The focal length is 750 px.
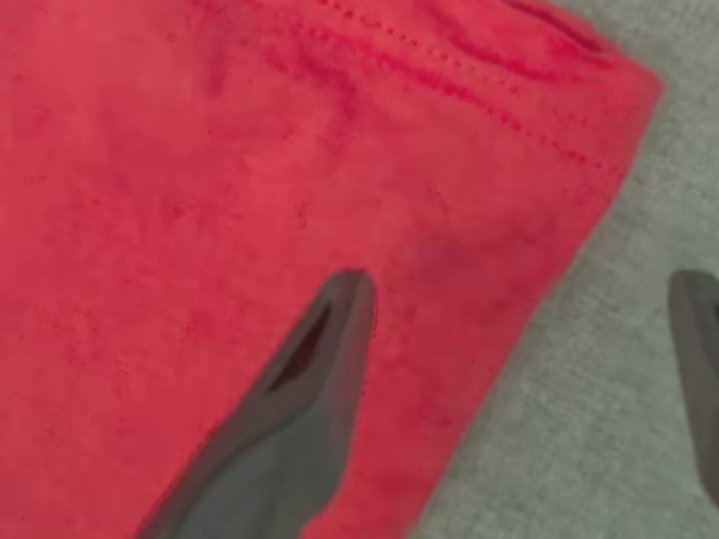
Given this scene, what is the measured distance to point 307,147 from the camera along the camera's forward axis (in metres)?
0.136

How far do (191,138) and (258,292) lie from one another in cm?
2.9

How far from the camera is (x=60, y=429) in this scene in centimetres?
14.8

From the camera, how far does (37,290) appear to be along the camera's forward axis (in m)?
0.146

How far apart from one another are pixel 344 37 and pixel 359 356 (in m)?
0.061

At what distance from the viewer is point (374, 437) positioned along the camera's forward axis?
139 millimetres

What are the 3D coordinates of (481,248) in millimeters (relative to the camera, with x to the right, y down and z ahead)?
(22, -4, 133)

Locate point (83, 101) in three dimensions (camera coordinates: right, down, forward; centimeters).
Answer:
(-4.6, -2.9, 13.8)

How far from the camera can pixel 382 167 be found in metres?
0.135

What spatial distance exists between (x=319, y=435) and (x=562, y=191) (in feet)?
0.227

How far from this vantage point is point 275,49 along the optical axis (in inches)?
5.26

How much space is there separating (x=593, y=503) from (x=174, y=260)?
89 mm

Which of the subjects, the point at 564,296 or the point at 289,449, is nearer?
the point at 289,449

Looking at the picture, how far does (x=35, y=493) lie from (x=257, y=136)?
0.255 feet

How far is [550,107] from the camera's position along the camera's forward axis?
0.130 m

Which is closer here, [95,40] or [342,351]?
[342,351]

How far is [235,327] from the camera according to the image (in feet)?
0.464

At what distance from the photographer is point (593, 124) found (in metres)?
0.129

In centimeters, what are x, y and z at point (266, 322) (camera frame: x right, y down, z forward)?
(-1.6, 0.9, 14.0)

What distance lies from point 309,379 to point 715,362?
4.8cm

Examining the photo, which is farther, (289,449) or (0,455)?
(0,455)
